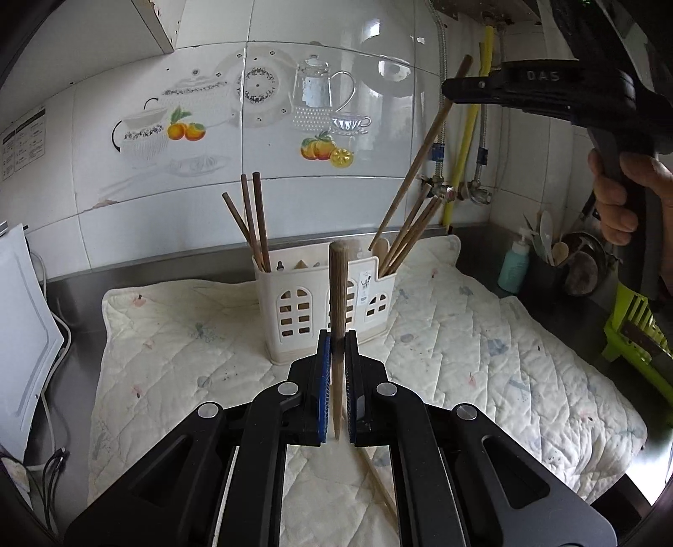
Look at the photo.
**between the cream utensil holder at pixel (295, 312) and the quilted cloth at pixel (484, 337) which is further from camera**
quilted cloth

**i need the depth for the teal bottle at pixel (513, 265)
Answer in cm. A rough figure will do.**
53

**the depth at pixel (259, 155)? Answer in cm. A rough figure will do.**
38

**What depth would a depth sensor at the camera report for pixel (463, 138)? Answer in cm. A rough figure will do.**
48

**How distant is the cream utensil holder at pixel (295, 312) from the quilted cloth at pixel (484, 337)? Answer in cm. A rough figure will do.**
32

